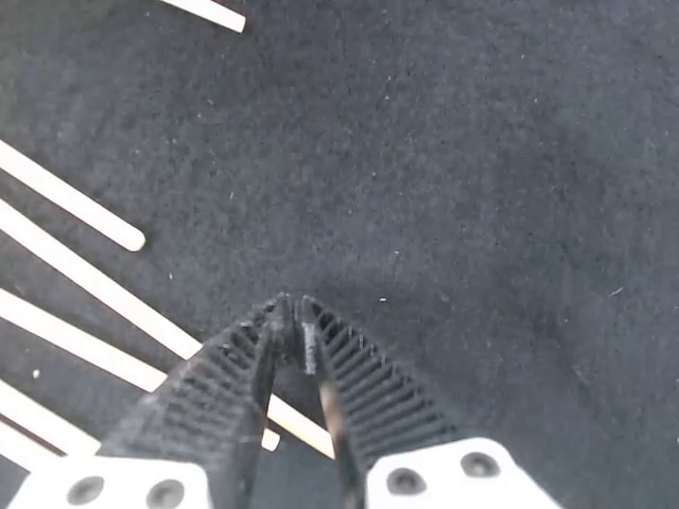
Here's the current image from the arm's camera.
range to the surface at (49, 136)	6 in
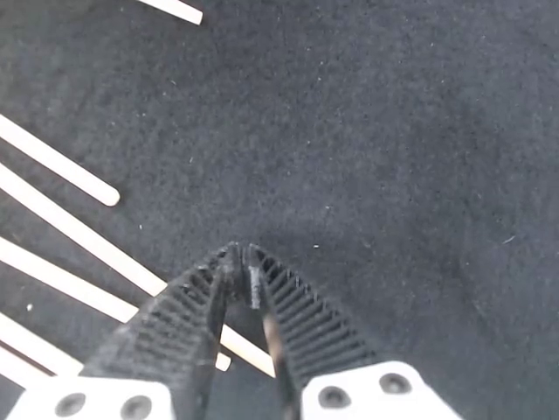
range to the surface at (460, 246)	7 in
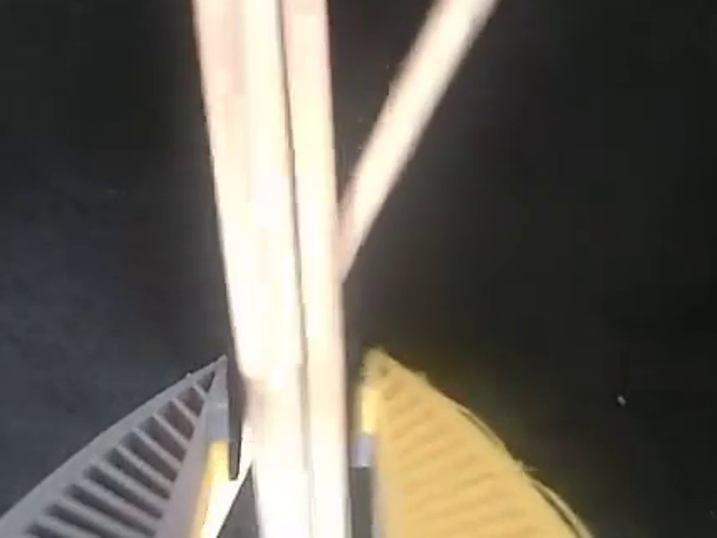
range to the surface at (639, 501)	6 in
